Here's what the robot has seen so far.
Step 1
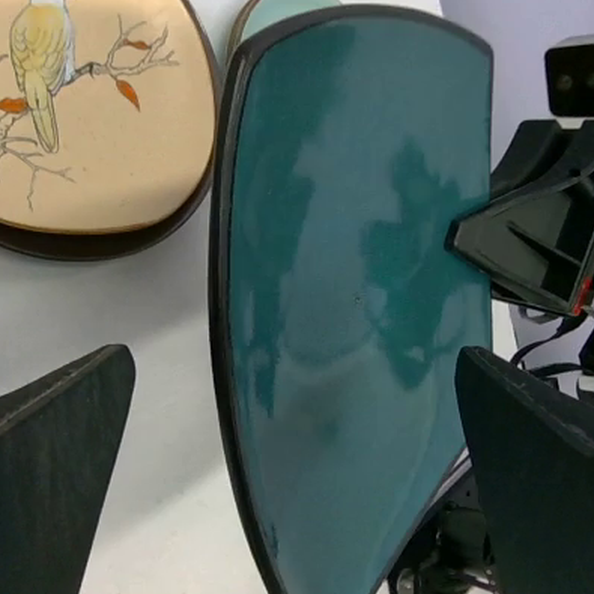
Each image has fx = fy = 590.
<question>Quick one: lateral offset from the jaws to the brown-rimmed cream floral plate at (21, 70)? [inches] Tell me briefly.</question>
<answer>For the brown-rimmed cream floral plate at (21, 70): 6.4 inches left.</answer>
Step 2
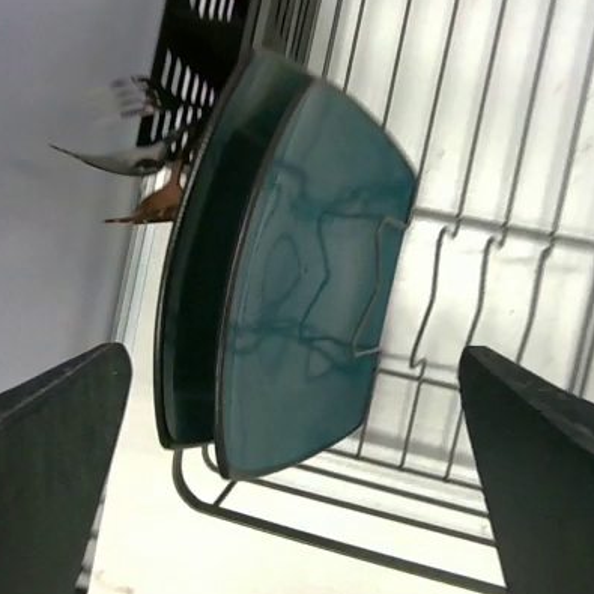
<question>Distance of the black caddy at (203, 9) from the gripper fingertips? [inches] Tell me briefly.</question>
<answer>roughly 9.2 inches</answer>
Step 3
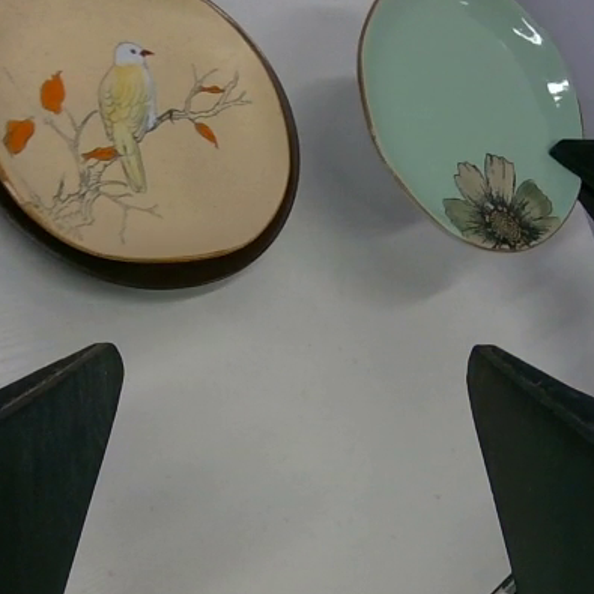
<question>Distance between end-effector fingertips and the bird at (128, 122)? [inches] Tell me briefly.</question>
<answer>Roughly 11.0 inches.</answer>
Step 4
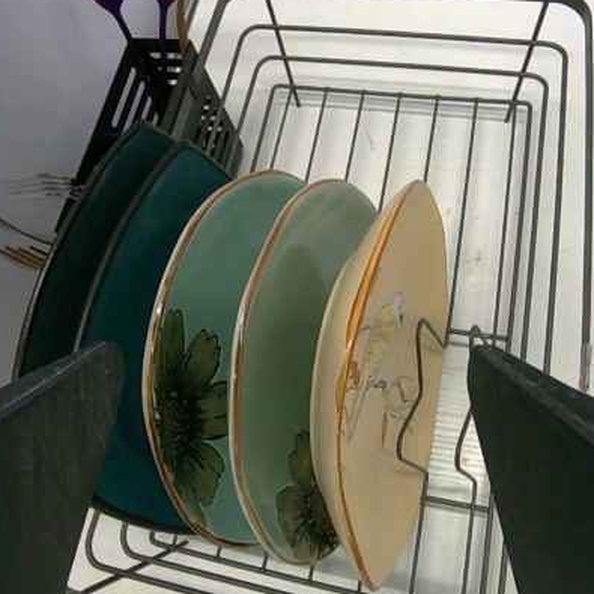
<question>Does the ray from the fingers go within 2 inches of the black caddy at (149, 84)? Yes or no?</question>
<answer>no</answer>
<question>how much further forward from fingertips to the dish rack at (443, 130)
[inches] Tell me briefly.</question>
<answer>The dish rack at (443, 130): 12.6 inches.</answer>
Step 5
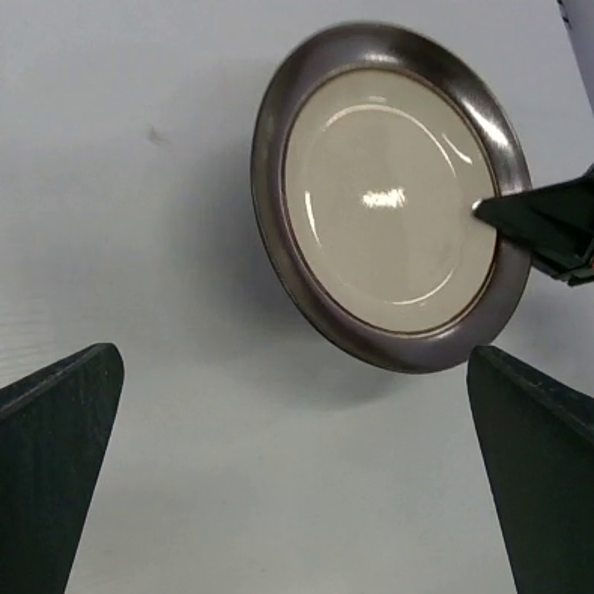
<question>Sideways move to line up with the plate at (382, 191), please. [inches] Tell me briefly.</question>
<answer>Should be 1.8 inches right.</answer>
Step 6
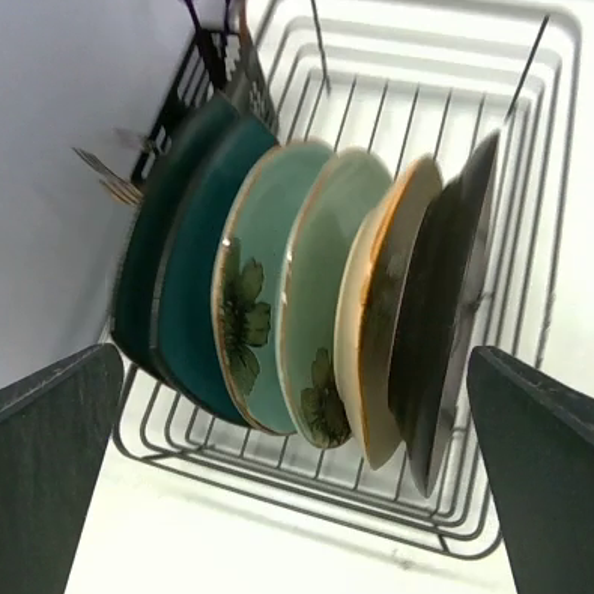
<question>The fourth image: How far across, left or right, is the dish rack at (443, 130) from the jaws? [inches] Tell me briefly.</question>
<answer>Something like 4.2 inches right.</answer>
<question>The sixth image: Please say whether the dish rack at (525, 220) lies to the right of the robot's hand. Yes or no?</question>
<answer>yes</answer>
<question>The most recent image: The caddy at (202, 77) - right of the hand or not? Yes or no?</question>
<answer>no</answer>
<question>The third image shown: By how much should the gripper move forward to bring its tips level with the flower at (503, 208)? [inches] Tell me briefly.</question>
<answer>The flower at (503, 208) is 7.7 inches ahead.</answer>
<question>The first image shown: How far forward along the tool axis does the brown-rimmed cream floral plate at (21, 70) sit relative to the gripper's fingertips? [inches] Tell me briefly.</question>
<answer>That'd be 8.7 inches.</answer>
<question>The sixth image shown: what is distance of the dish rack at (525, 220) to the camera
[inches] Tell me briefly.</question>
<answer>20.1 inches from the camera.</answer>
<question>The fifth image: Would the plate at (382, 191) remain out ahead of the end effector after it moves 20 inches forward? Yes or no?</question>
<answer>no</answer>
